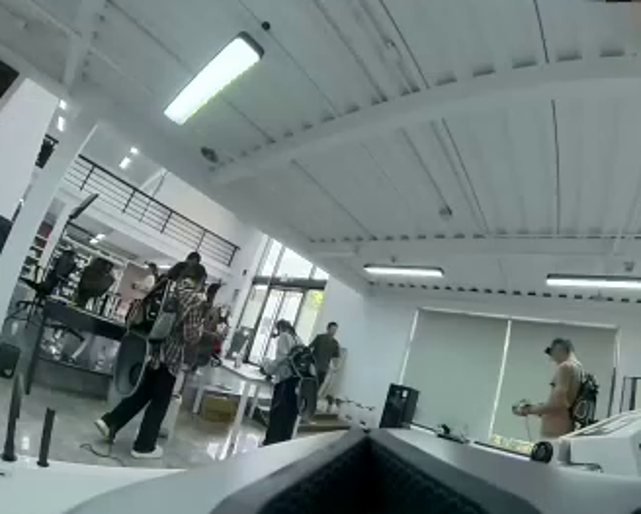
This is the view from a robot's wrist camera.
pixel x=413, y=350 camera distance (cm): 489.0
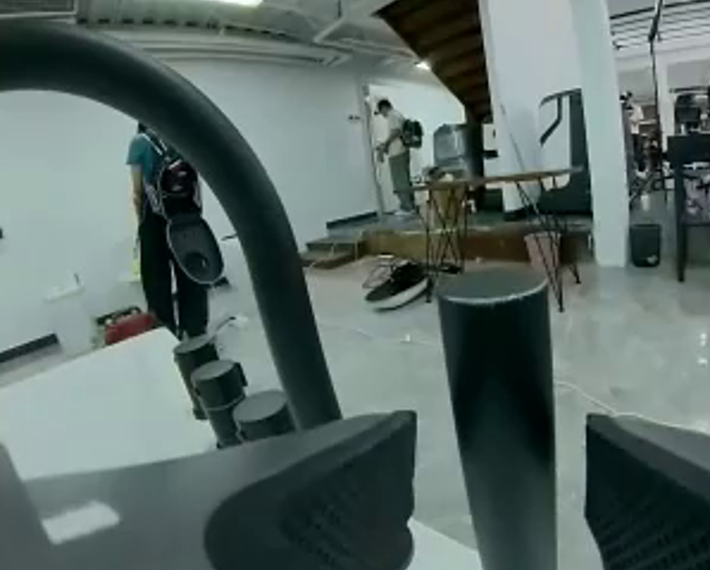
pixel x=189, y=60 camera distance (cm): 381.2
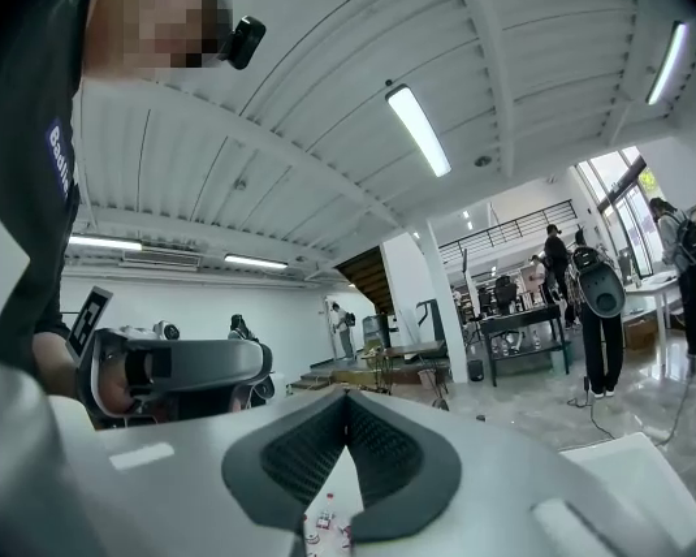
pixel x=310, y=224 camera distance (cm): 322.4
